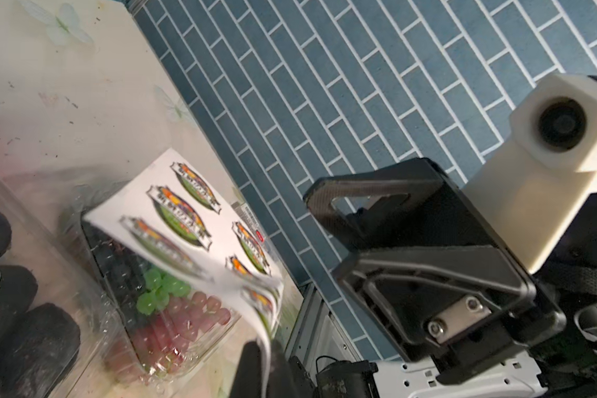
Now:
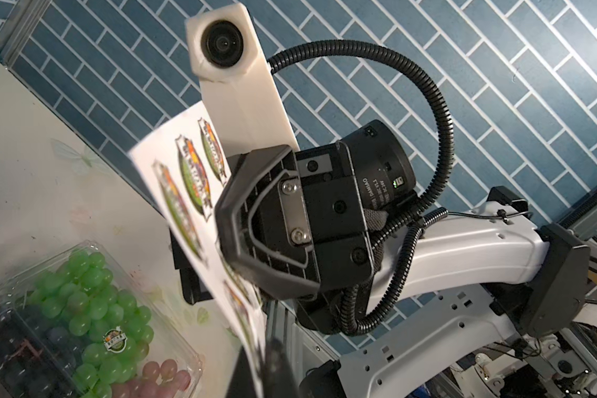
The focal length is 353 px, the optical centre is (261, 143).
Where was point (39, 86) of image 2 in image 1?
[152, 37]
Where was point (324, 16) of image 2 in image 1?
[431, 24]
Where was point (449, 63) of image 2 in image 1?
hidden
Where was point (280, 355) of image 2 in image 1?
on the gripper
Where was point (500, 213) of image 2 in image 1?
moved
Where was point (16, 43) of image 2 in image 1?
out of view
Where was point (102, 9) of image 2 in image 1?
out of view
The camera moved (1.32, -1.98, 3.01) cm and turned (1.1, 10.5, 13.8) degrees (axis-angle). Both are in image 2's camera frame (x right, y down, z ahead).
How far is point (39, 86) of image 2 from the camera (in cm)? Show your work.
In image 1: (152, 37)
Lens distortion: small, but non-square pixels can throw off triangulation
Estimated depth ≈ 69.1 cm
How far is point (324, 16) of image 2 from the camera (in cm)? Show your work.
In image 1: (431, 24)
Lens distortion: small, but non-square pixels can throw off triangulation
Estimated depth ≈ 60.1 cm
